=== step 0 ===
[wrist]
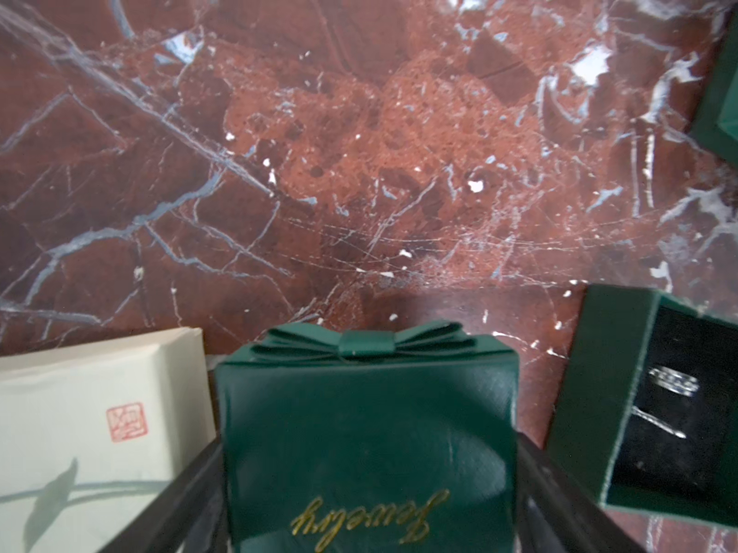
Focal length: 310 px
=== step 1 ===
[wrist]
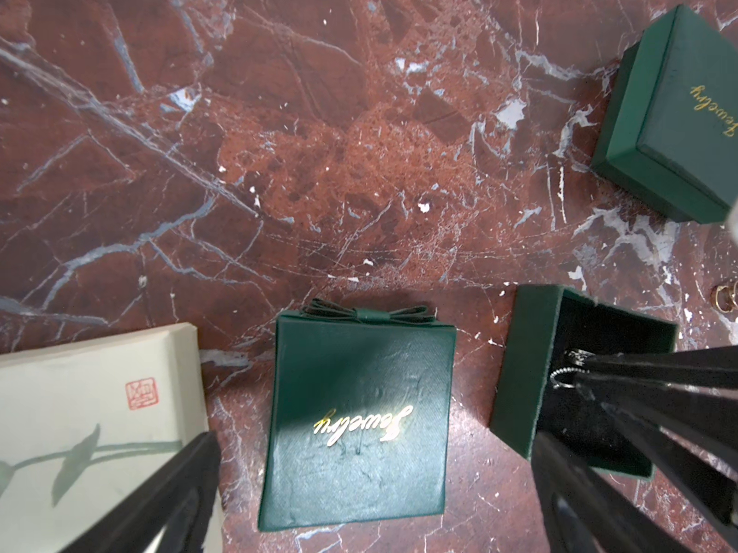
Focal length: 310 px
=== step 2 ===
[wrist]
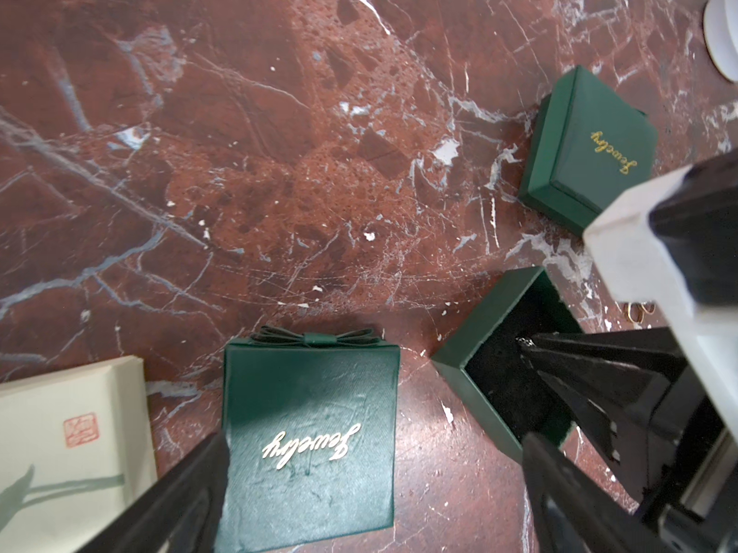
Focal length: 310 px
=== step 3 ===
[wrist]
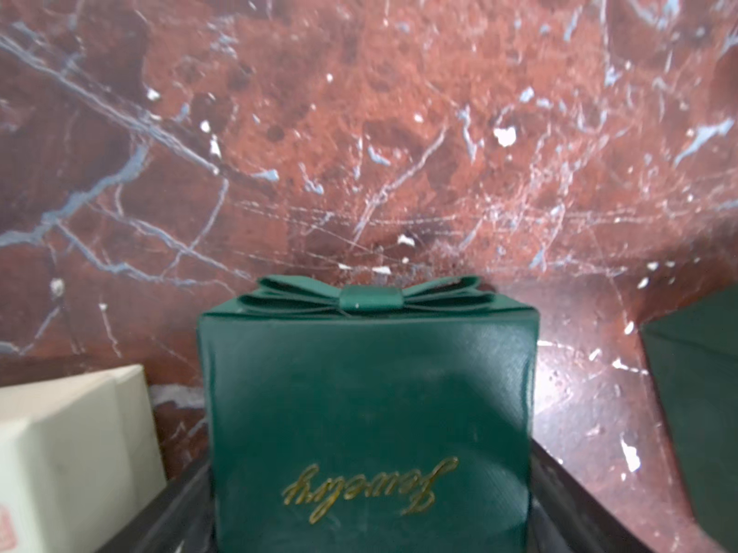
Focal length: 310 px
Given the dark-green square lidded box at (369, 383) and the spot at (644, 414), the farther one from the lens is the spot at (644, 414).
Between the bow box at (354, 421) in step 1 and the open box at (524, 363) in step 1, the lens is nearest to the bow box.
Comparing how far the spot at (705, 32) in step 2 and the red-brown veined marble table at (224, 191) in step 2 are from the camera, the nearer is the red-brown veined marble table at (224, 191) in step 2.
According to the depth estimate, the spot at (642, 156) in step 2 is 0.212 m from the camera.
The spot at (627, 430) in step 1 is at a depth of 0.139 m.
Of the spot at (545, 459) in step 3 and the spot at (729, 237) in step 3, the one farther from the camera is the spot at (729, 237) in step 3.
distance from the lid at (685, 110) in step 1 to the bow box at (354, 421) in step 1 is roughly 0.230 m
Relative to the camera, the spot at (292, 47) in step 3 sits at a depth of 0.088 m.
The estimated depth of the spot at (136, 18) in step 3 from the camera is 0.085 m.
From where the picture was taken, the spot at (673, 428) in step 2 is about 0.106 m away.
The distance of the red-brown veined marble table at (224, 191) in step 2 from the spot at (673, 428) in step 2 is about 0.210 m.
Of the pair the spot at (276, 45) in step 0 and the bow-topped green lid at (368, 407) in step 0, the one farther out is the spot at (276, 45) in step 0.
